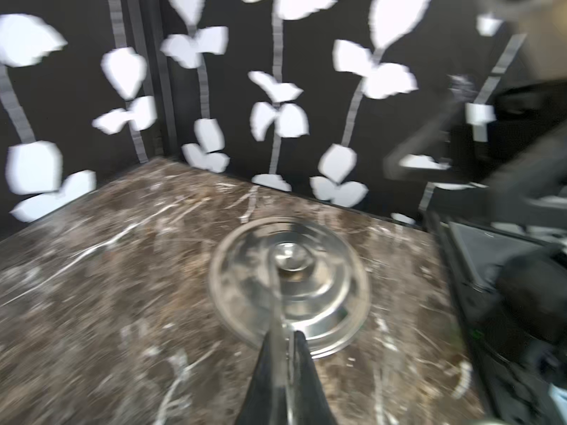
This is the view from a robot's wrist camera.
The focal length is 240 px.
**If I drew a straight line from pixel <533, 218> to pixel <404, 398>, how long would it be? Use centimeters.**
about 26.6 cm

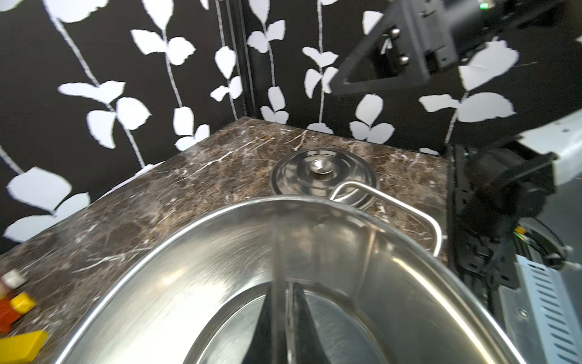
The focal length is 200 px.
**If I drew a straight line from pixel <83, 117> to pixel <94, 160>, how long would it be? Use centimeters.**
about 9.4 cm

